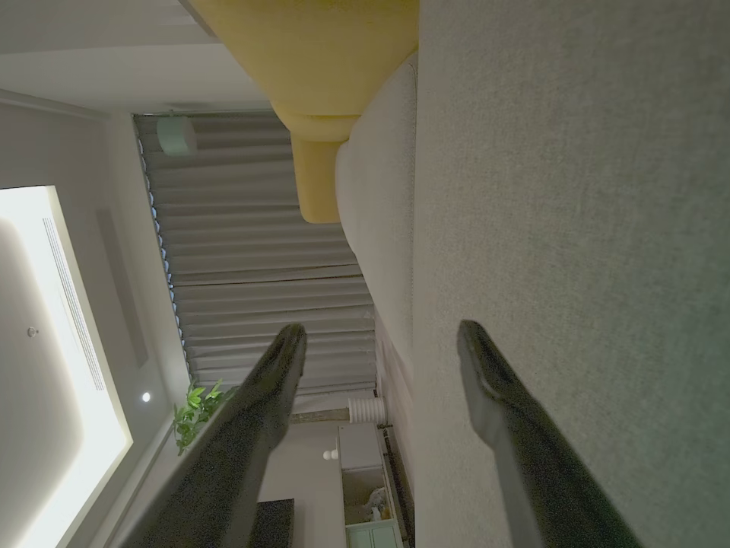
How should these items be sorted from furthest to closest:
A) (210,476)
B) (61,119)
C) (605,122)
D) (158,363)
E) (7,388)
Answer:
(158,363)
(61,119)
(7,388)
(605,122)
(210,476)

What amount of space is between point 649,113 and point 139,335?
14.045 ft

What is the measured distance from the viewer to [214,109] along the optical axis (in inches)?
126.28

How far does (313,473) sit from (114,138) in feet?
10.939

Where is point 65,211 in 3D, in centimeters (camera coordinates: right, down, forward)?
(-214.3, -44.7, 274.1)

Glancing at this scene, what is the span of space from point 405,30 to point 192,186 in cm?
347.1

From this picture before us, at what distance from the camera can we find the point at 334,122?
170.6 centimetres

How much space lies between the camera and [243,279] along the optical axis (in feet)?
12.679

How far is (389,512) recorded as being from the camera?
246.9 centimetres

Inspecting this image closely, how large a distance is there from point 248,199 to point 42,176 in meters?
1.538

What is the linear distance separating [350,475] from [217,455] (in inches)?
121.67

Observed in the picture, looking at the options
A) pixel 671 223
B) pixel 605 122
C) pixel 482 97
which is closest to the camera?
pixel 671 223

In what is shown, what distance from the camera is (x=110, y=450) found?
304.6cm

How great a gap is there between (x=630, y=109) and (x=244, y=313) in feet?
13.447

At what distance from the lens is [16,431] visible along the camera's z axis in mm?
2281

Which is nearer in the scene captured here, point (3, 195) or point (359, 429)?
point (3, 195)

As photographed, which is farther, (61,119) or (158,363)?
(158,363)

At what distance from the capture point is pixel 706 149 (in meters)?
0.094

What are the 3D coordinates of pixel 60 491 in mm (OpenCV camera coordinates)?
(-2218, 1573, 2592)

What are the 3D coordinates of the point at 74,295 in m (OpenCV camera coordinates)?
(-2.149, 0.162, 2.801)

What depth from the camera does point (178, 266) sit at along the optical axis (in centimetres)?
373.6

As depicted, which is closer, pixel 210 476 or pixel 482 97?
pixel 210 476

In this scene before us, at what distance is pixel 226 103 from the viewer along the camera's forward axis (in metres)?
3.021
